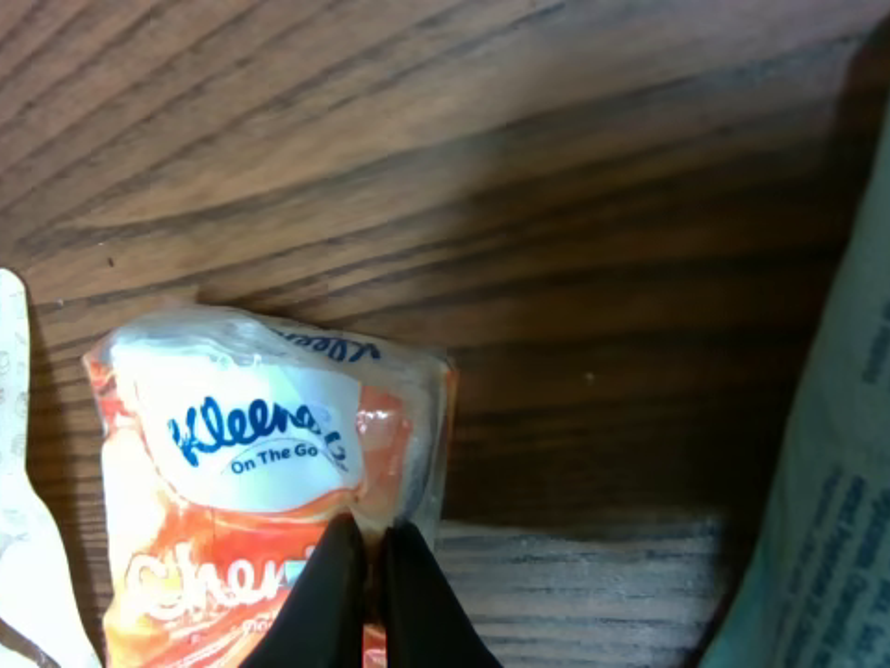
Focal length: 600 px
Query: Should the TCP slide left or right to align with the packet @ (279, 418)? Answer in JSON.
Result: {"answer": "left"}
